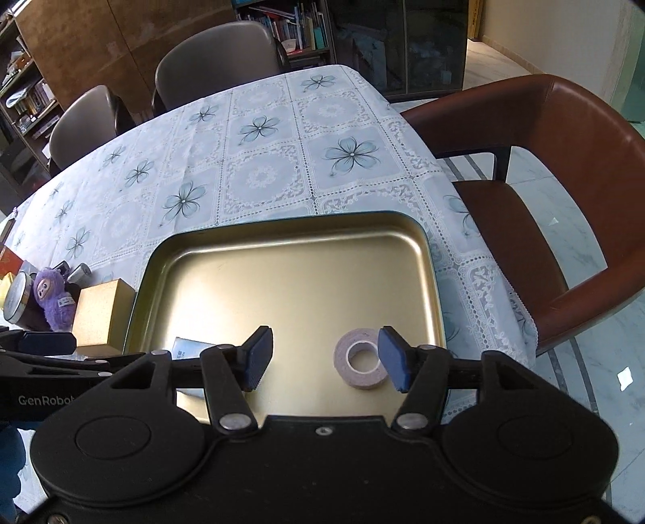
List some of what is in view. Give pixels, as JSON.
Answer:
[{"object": "brown chair", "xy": [556, 194]}]

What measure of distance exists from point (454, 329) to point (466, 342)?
16 mm

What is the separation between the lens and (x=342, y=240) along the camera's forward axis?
25.2cm

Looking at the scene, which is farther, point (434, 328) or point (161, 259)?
point (161, 259)

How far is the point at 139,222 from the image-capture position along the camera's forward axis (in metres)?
0.333

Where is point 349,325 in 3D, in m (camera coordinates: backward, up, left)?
(-0.206, -0.053, -0.024)

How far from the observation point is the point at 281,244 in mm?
259

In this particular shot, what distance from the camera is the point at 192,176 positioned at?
357 millimetres

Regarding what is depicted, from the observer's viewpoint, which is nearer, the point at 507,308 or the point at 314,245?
the point at 507,308

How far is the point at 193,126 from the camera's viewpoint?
1.430 feet

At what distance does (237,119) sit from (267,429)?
0.500m

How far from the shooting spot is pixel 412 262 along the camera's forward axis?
226 millimetres

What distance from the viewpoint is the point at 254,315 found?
22.5cm

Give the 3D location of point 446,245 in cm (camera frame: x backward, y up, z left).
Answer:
(-22.8, 1.5, -12.4)

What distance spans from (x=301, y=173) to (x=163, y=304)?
234 millimetres

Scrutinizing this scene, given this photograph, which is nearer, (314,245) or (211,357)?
(211,357)

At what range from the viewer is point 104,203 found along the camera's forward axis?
38.0 cm

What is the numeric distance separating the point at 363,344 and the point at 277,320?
81 millimetres
